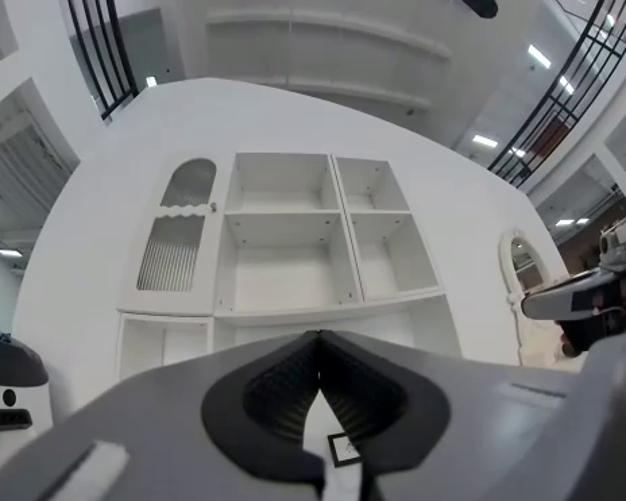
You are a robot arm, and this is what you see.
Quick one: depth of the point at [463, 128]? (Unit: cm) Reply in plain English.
The camera is 482 cm from the point at [463, 128].

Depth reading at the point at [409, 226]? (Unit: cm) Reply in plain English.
74 cm, roughly.

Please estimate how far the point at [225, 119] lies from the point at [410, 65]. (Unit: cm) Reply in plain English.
Roughly 516 cm in a straight line.

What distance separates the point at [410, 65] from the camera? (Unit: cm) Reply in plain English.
Approximately 351 cm.

